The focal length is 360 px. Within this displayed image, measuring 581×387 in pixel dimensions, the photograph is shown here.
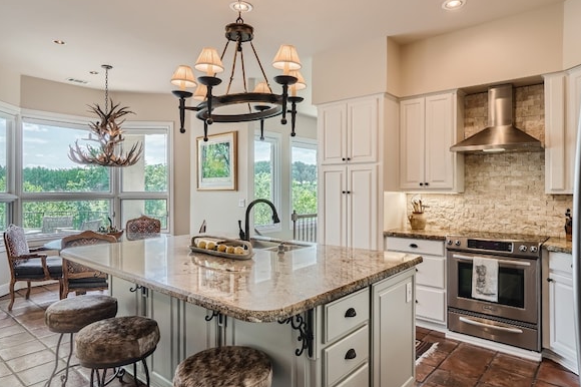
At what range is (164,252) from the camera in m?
2.55

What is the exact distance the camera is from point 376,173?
3.77 meters

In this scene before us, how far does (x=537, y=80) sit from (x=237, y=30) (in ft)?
9.15

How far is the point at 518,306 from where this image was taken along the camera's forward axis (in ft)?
9.91

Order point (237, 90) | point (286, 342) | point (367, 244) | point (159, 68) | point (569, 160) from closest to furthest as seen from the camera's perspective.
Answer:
point (286, 342), point (569, 160), point (367, 244), point (159, 68), point (237, 90)

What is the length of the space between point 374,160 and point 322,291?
2464 millimetres

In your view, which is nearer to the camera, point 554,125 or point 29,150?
point 554,125

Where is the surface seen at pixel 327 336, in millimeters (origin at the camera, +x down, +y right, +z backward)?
(632, 163, -1626)

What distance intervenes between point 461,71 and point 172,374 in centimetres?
359

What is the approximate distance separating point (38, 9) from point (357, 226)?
3609 millimetres

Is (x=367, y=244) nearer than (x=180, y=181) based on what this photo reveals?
Yes

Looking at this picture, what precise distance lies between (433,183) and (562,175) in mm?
1099

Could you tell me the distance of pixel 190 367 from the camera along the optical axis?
62.5 inches

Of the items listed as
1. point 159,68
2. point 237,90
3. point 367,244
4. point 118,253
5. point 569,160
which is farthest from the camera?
point 237,90

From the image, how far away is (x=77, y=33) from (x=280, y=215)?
385cm

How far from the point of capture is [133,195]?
6.21m

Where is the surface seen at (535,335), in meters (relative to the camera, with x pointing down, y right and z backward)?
(1.15, 1.99, -2.94)

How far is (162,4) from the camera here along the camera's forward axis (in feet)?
10.2

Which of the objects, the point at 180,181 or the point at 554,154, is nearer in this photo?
the point at 554,154

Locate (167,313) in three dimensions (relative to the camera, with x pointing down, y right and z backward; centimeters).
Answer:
(74, -76, -230)

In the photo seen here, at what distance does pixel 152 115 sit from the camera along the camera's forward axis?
6.22 m

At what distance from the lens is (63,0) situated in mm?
3084

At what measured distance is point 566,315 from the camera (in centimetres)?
276
